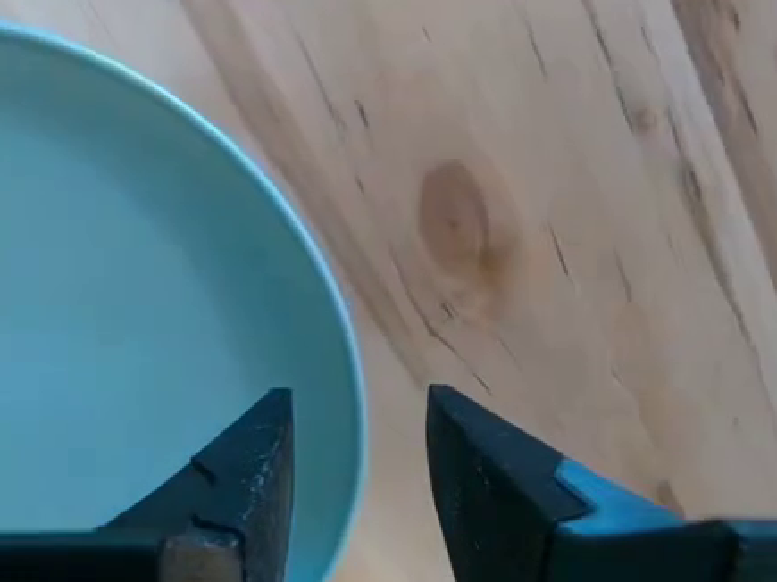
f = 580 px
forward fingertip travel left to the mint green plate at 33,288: 46 millimeters
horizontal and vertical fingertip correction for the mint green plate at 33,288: 82 millimeters to the left and 9 millimeters up
